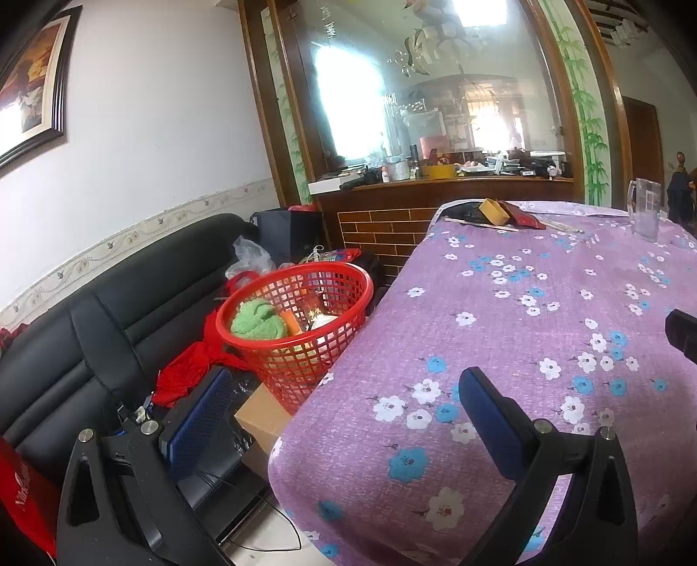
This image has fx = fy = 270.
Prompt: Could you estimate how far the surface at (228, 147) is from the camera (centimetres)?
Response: 135.1

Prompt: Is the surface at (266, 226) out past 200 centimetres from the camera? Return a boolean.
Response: false

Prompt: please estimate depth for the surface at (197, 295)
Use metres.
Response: 1.003

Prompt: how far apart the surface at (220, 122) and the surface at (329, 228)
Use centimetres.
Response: 98.5

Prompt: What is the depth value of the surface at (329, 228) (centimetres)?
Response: 136.6

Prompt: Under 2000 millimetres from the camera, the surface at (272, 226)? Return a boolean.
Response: true

